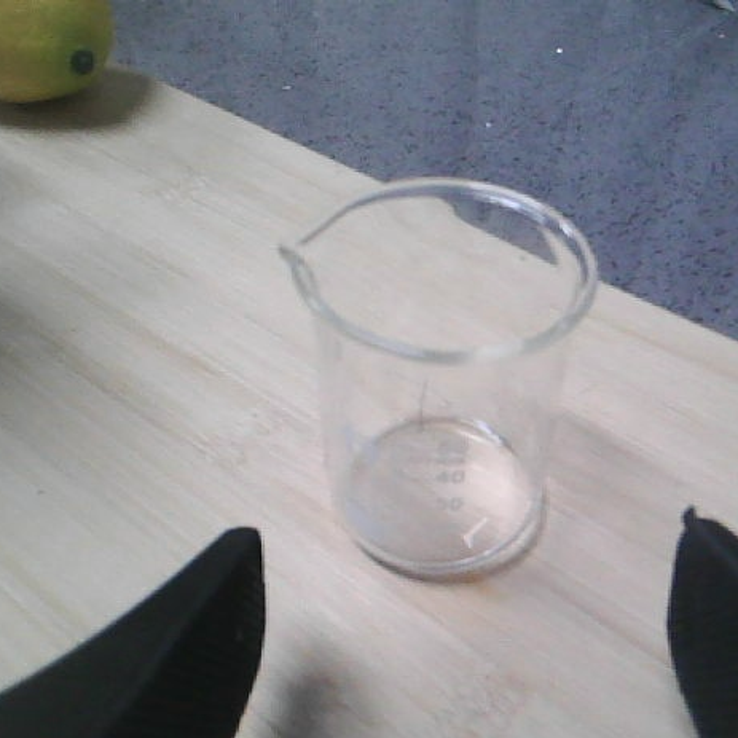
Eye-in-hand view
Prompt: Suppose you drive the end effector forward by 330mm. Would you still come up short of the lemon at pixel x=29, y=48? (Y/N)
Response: N

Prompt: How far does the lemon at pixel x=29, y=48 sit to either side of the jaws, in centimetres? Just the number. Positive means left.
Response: +14.1

